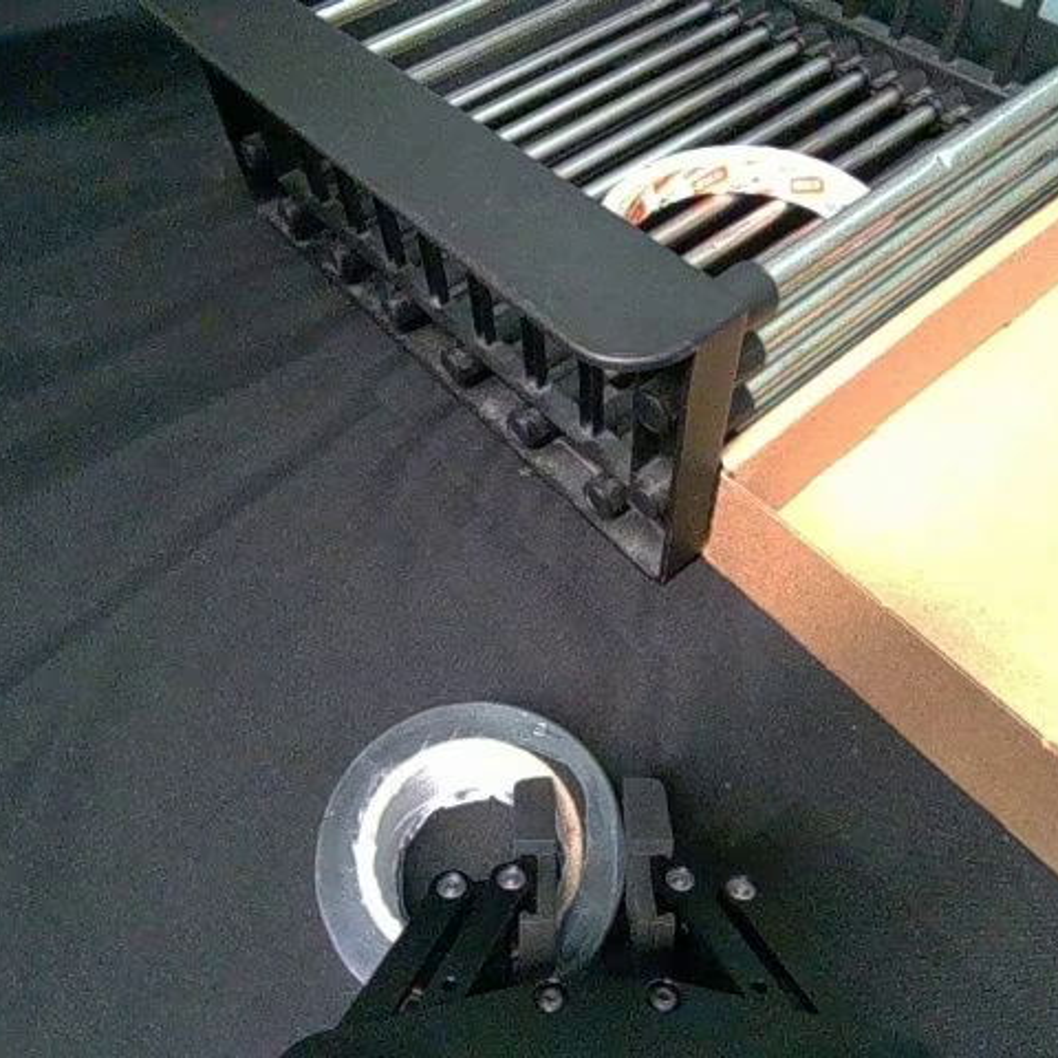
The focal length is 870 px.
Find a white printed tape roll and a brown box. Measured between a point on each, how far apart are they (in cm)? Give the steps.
White printed tape roll: pixel (796, 177), depth: about 27.8 cm
Brown box: pixel (997, 516), depth: about 22.7 cm
Offset across the image: about 11.7 cm
Depth offset = 27.8 - 22.7 = 5.1 cm
Straight-line distance = sqrt(offset across the image^2 + depth offset^2) = sqrt(11.7^2 + 5.1^2) = 12.8 cm
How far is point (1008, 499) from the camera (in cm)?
22.9
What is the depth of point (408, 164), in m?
0.184
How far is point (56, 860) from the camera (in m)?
0.192
